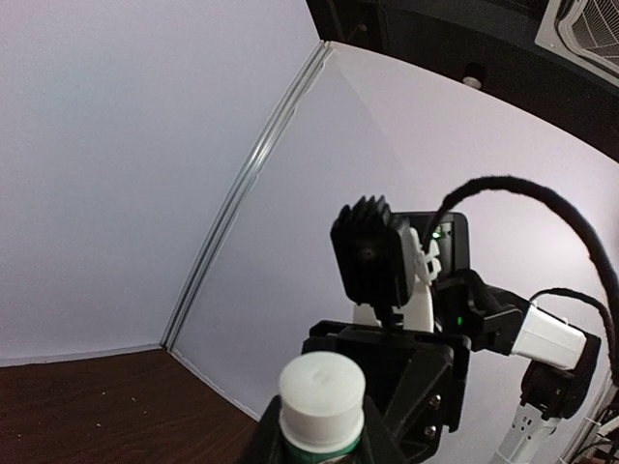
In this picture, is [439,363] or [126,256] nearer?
[439,363]

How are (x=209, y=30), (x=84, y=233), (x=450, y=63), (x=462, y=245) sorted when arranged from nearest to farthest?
(x=462, y=245)
(x=84, y=233)
(x=209, y=30)
(x=450, y=63)

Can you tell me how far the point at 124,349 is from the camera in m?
0.621

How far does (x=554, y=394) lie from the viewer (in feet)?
1.066

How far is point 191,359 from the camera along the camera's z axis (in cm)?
77.5

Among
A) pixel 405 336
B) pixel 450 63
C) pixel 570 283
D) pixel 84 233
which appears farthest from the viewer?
pixel 450 63

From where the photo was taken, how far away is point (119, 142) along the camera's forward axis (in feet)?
1.517

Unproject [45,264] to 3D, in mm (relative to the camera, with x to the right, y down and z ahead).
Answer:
(-449, 37, 408)

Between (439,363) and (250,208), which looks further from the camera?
(250,208)

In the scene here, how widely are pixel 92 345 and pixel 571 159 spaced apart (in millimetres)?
1165

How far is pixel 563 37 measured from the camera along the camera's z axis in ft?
3.949

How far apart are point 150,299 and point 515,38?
246.9 centimetres

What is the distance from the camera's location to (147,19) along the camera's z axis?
0.386 m

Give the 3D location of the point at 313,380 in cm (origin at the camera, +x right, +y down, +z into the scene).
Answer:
(-0.1, 2.9, 6.3)

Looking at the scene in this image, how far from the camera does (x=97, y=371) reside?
49.1 cm

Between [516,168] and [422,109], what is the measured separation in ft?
0.888

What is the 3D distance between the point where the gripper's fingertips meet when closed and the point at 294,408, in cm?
4.1

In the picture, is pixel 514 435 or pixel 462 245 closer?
pixel 462 245

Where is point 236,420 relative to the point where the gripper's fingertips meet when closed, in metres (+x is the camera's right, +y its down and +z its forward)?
(-0.174, 0.325, 0.513)

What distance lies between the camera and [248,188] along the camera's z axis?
2.681ft

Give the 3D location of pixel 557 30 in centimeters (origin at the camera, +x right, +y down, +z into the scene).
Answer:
(131.3, -115.8, 118.8)

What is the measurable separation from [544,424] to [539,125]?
26.17 inches

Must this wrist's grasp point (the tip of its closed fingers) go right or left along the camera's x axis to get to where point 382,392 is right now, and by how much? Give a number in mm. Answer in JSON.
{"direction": "right", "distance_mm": 35}

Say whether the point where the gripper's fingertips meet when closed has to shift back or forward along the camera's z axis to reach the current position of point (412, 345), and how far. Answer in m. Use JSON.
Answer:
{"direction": "forward", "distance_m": 0.070}

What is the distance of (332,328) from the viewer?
0.669 ft

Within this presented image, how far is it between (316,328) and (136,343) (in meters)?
0.689

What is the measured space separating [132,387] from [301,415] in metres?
0.632
